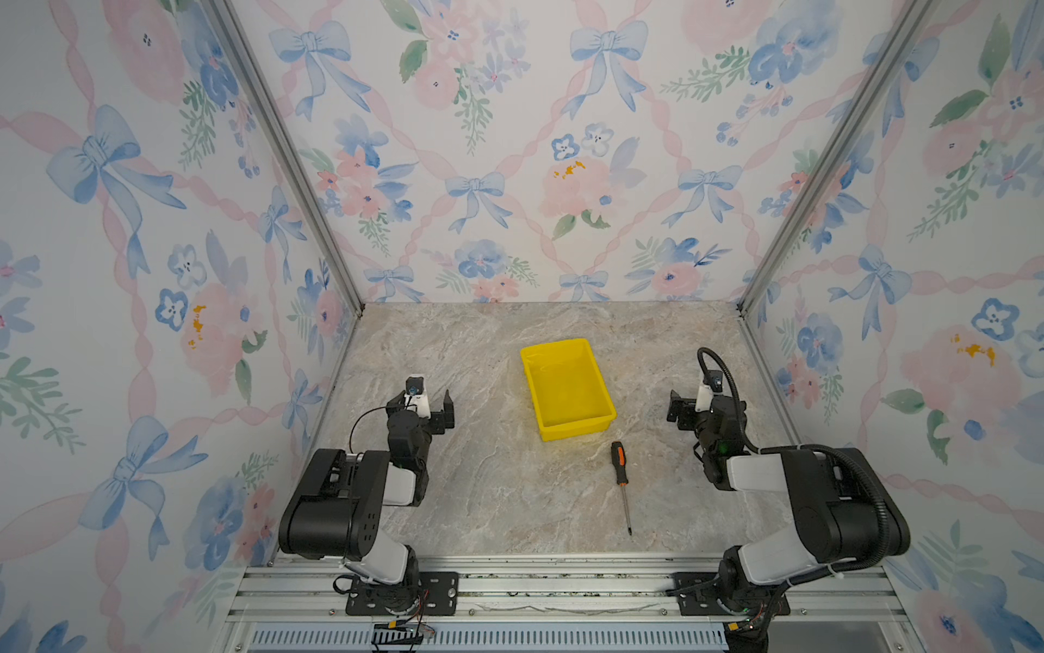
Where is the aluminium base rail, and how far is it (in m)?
(499, 604), 0.751 m
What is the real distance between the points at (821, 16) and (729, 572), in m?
0.983
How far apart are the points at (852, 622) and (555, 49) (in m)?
1.192
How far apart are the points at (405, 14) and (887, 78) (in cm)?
89.4
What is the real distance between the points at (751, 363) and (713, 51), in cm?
73.5
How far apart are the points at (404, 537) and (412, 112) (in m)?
0.874
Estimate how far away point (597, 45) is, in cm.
76.3
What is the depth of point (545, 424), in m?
0.899
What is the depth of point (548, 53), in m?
0.776
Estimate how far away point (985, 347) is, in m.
0.598
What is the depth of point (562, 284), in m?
1.210
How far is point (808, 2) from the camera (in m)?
0.708
